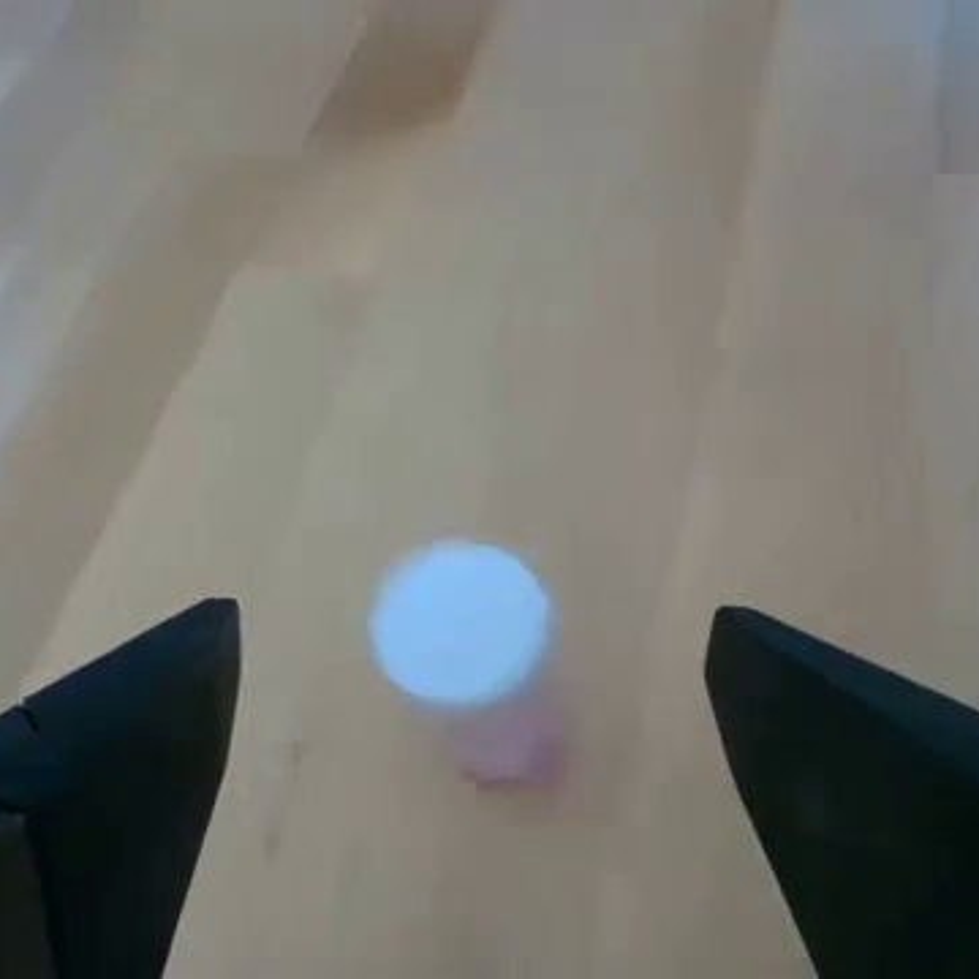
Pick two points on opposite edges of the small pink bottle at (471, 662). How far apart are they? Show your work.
True size ≈ 2.4 cm
Opposite edges: (382, 671), (547, 656)
Apparent size = √((547 − 382)² + (671 − 656)²) = 166 px
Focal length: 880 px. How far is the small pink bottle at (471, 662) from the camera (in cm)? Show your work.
Depth = focal length × true size / apparent size = 880 × 2.4 / 166 = 12.7 cm
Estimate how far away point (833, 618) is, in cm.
18.2
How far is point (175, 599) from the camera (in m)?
0.217
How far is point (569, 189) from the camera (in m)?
0.259
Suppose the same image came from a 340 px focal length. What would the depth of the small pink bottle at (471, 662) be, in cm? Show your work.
Depth = focal length × true size / apparent size = 340 × 2.4 / 166 = 4.9 cm
